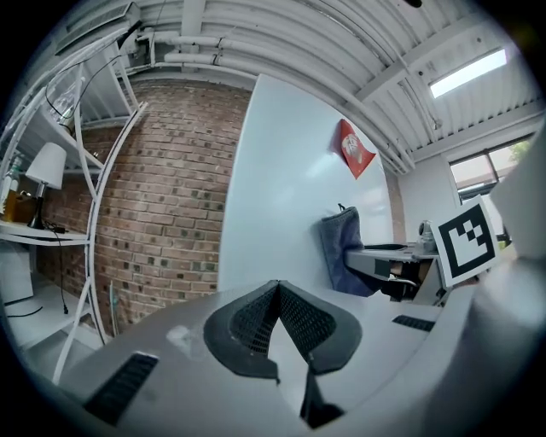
So which is further, the point at 381,232 or the point at 272,166? Answer in a sentence. The point at 381,232 is more distant.
Let me know the depth of the point at 368,183. (Unit: cm) Answer in a sentence. The camera is 30.3 centimetres from the point at 368,183.
Which is the far one, the point at 178,158 or the point at 233,128? Tell me briefly. Looks like the point at 233,128.
What's the camera depth reading for the point at 165,143, in cm? Tell me briefly. Roughly 62.7 centimetres.
Depth reading at the point at 195,257, in cm? Tell me briefly. Around 63.5 centimetres.
Could you work out the distance between the point at 368,183 and the point at 272,166, in cm? Tell me briefly. About 28.1 centimetres, straight-line.
